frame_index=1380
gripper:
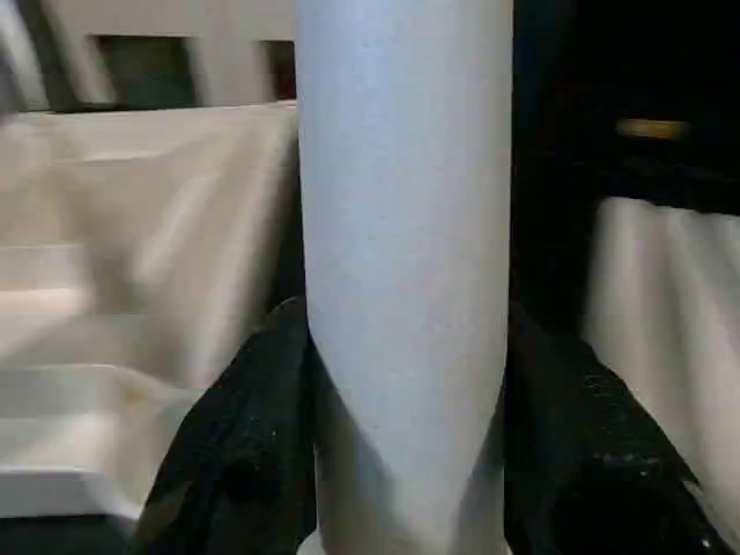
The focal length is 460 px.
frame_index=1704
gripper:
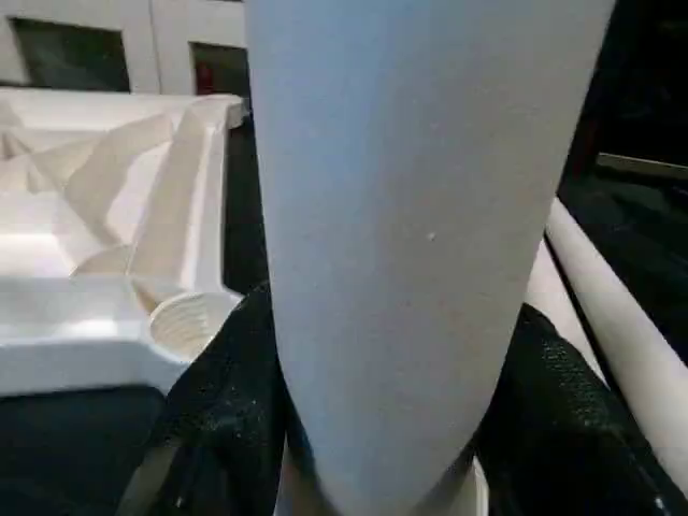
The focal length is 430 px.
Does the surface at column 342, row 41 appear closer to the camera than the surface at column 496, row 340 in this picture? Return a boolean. true
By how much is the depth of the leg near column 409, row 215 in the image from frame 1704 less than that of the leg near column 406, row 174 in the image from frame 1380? 0.9 inches
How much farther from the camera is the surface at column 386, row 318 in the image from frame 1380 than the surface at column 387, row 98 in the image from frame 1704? 1.3 inches
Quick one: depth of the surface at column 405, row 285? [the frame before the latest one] around 2.9 inches
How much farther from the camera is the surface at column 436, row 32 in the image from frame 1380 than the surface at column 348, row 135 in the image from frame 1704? 0.8 inches
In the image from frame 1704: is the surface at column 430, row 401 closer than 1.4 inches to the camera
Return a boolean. false
